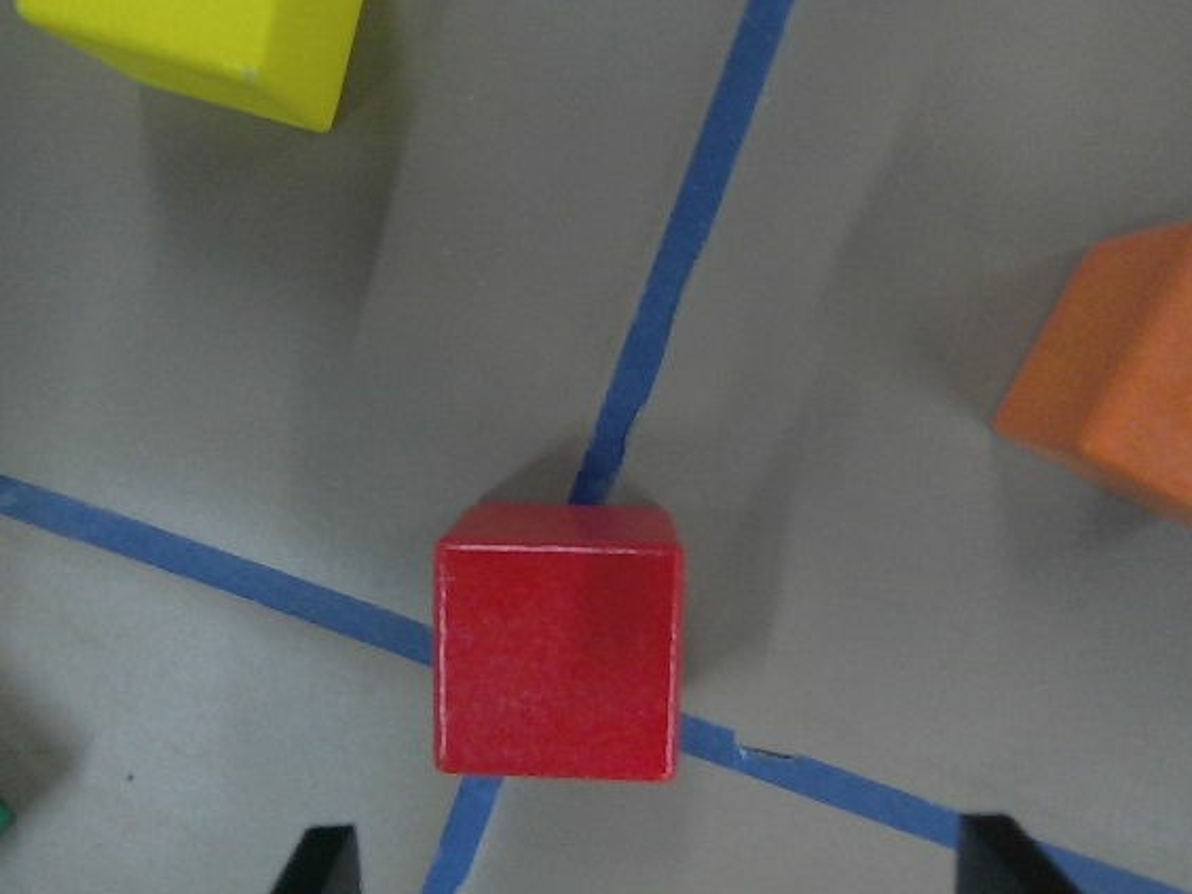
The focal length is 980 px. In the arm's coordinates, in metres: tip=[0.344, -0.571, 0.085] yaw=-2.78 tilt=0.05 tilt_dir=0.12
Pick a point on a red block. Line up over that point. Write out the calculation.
Red block: pixel (559, 599)
Spot straight below the gripper: (650, 769)
Offset right in the picture ≈ -0.018 m
Offset up in the picture ≈ 0.035 m
Picture right, in the arm's axes = (cos(yaw), sin(yaw)) = (cos(-2.78), sin(-2.78)) = (-0.935, -0.354)
Picture up, in the arm's axes = (-sin(yaw), cos(yaw)) = (0.354, -0.935)
Move = offset right · picture right + offset up · picture up = -0.018 · (-0.935, -0.354) + 0.035 · (0.354, -0.935) = (0.029, -0.026) m
New position = tip + move = (0.344, -0.571) + (0.029, -0.026) = (0.373, -0.597) m
Length of the move = √(0.029² + (-0.026)²) = 0.039 m
Lined up already (within 0.02 m)? 0.039 ≥ 0.02, so no
